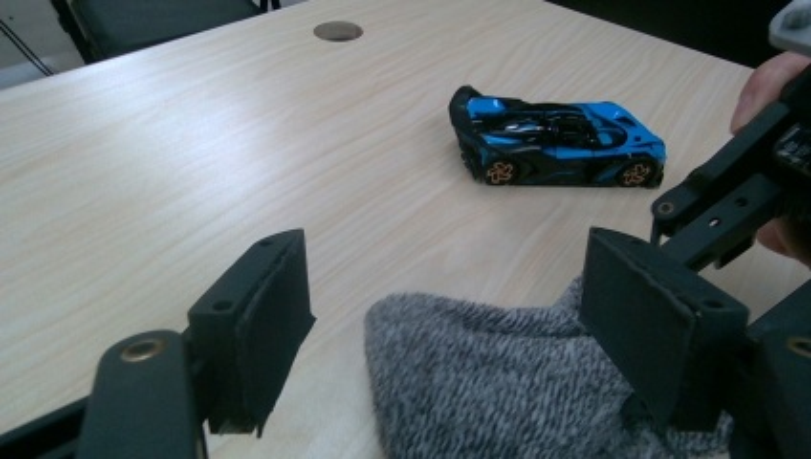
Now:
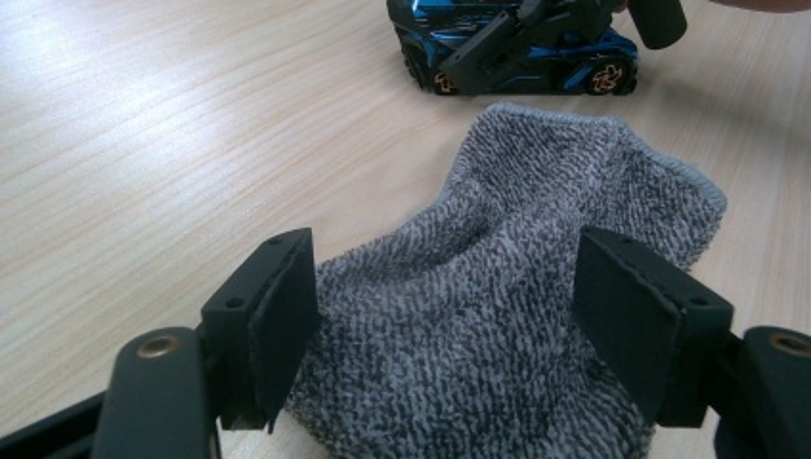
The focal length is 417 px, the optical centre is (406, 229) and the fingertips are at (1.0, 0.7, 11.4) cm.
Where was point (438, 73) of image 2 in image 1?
[490, 169]
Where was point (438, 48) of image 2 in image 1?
[491, 152]
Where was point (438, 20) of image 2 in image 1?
[491, 122]
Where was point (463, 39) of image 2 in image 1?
[512, 143]
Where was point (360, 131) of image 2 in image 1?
[424, 217]
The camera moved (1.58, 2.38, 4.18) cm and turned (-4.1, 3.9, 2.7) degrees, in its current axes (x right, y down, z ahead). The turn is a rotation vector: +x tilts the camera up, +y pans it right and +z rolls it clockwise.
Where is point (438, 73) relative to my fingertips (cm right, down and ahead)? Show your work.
Match in image 1: (490, 169)
Lens distortion: small
With the camera's turn undone = (490, 169) rotated by (4.1, -3.9, -2.7) degrees = (458, 136)
Parallax in y = 136 - 73 = 63 px
Pixels from centre = 136 - 229 = -93 px
Depth = (focal length * move down - pixels from centre * move ahead) / parallax = (417 * 2.38 - (-93) * 4.18) / 63 = (992.46 - (-388.74)) / 63 = 1381.2 / 63 = 21.9 cm
Right of the camera = (x - centre x) * depth / focal length = (438 - 406) * 21.9 / 417 = 1.7 cm
Down from the camera = (y - centre y) * depth / focal length = (73 - 229) * 21.9 / 417 = -8.2 cm
Offset = (right, down, depth) - fingertips = (1.7, -8.2, 21.9) - (1.0, 0.7, 11.4) = (0.7, -8.9, 10.5) cm
Would closing now pinch that exact spot? no
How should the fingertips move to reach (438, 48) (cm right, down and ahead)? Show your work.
Match in image 1: (491, 152)
Lens distortion: small
With the camera's turn undone = (491, 152) rotated by (4.1, -3.9, -2.7) degrees = (458, 118)
Parallax in y = 118 - 48 = 70 px
Pixels from centre = 118 - 229 = -111 px
Depth = (focal length * move down - pixels from centre * move ahead) / parallax = (417 * 2.38 - (-111) * 4.18) / 70 = (992.46 - (-463.98)) / 70 = 1456.44 / 70 = 20.8 cm
Right of the camera = (x - centre x) * depth / focal length = (438 - 406) * 20.8 / 417 = 1.6 cm
Down from the camera = (y - centre y) * depth / focal length = (48 - 229) * 20.8 / 417 = -9.0 cm
Offset = (right, down, depth) - fingertips = (1.6, -9.0, 20.8) - (1.0, 0.7, 11.4) = (0.6, -9.7, 9.4) cm
Would closing now pinch that exact spot? no
